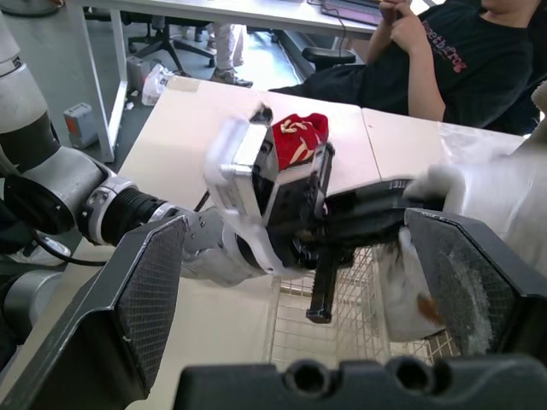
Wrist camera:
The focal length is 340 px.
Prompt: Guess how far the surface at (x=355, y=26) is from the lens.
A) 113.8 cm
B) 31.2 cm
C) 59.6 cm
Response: A)

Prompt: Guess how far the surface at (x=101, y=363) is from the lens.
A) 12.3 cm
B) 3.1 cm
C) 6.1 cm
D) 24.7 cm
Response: C)

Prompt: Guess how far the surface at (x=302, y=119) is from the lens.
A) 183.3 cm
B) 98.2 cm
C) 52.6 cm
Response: C)

